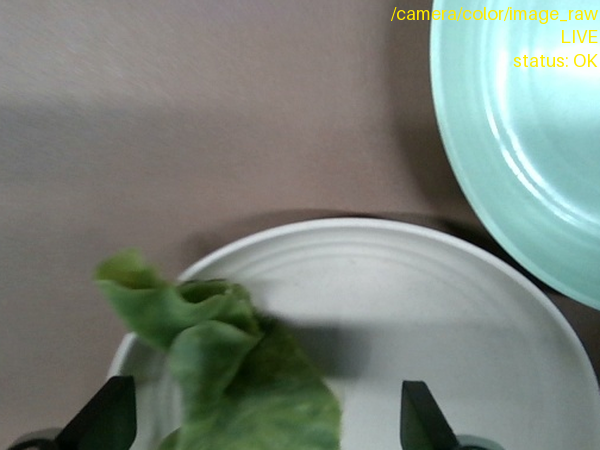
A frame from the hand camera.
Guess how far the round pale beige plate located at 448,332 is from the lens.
187 millimetres

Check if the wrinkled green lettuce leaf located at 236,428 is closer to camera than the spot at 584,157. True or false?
False

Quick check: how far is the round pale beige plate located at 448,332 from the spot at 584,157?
83 millimetres

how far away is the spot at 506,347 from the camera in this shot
182 millimetres

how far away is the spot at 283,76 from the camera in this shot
172 millimetres

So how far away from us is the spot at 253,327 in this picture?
183 millimetres

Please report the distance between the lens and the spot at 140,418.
197 millimetres

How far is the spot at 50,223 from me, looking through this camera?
192 millimetres

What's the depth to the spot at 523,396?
187 millimetres

